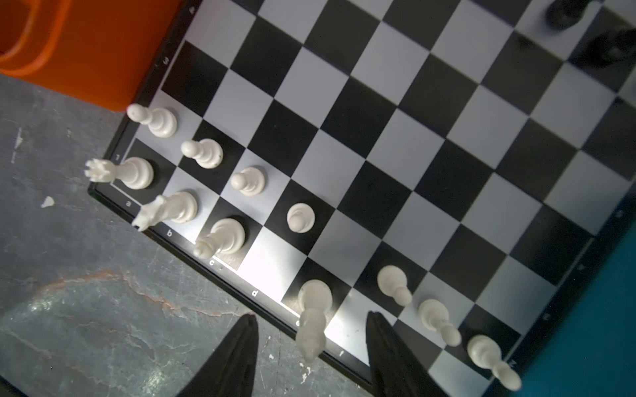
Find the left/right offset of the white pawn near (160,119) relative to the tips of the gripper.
8.4 centimetres to the left

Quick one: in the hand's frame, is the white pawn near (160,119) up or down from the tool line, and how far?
6.8 centimetres up

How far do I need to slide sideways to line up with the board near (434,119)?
7.1 centimetres to the right

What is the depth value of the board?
12.4 centimetres

